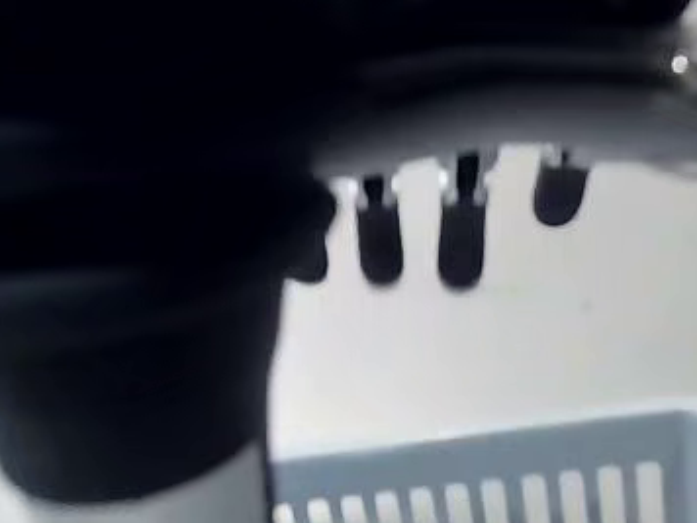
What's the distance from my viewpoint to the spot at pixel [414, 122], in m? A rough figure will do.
Around 0.07 meters.
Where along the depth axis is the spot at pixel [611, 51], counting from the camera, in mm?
Around 77 millimeters.
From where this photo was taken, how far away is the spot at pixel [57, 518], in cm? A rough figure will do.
Around 8 centimeters.
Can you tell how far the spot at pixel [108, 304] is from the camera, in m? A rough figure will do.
Around 0.06 meters.
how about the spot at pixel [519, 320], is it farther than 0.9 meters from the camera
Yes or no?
No.
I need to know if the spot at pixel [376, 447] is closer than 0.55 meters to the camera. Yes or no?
Yes.
